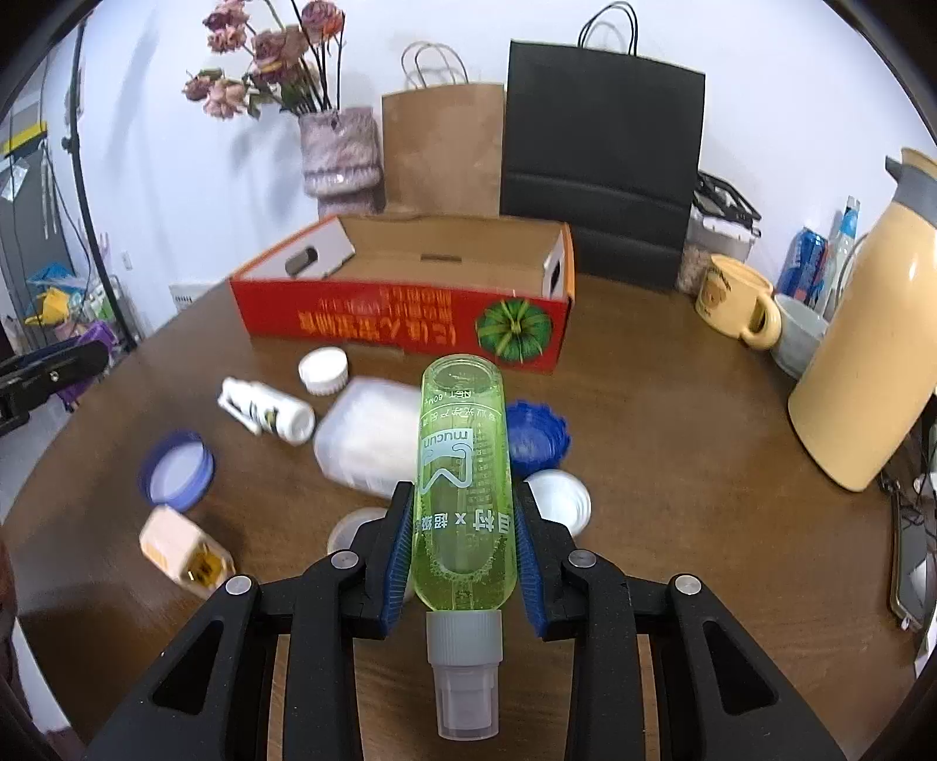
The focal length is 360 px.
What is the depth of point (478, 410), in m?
0.116
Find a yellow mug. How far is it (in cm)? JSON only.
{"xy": [733, 300], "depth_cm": 32.6}
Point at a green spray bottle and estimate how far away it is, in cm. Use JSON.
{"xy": [463, 566], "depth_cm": 8.8}
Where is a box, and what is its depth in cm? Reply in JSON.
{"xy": [421, 300], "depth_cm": 26.6}
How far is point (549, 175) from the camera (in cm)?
38.5
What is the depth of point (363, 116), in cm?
41.1
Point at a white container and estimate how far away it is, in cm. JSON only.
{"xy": [366, 439], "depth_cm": 18.8}
